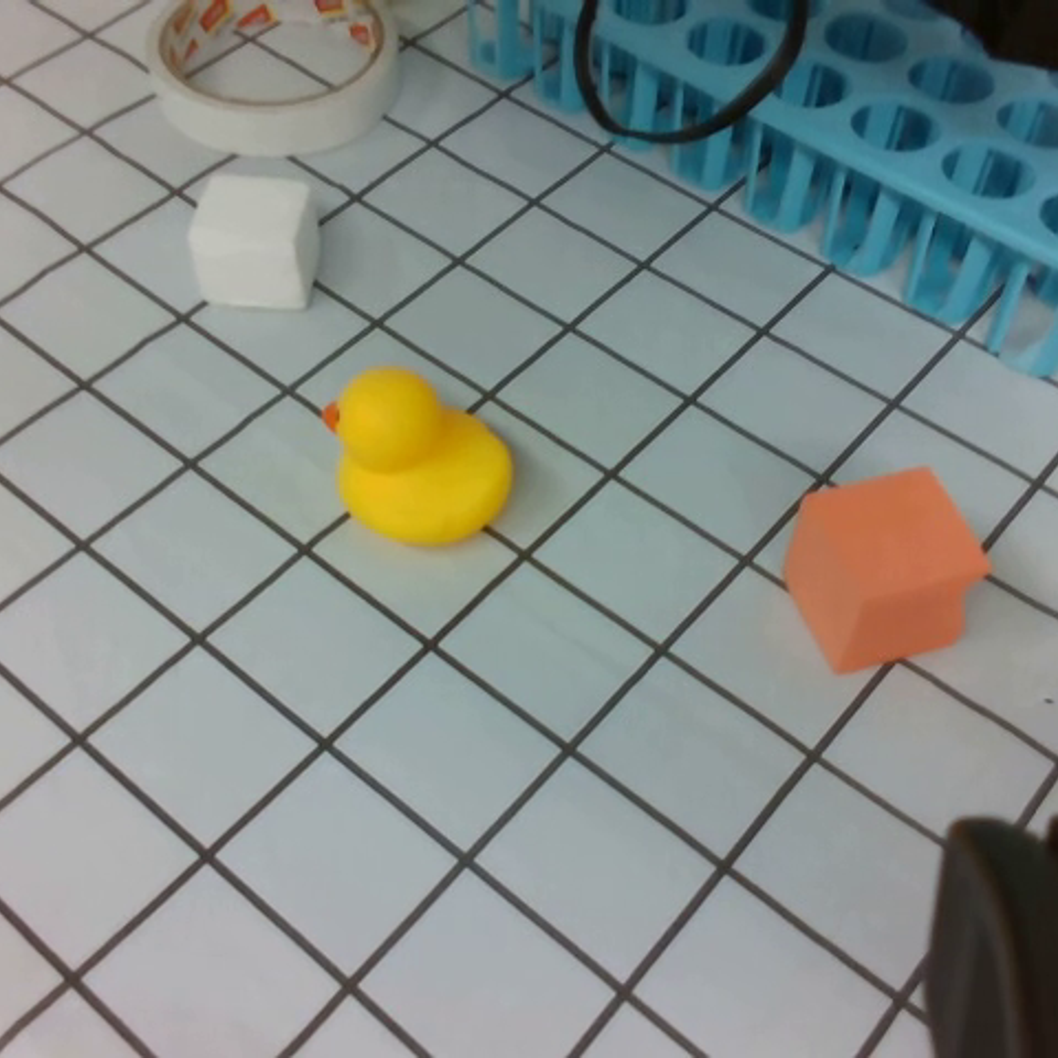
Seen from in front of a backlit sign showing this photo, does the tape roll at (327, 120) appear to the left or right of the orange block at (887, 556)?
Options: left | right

left

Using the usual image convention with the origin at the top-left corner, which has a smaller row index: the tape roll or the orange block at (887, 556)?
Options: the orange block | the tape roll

the tape roll

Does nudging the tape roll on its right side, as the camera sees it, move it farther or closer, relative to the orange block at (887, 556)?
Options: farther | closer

farther

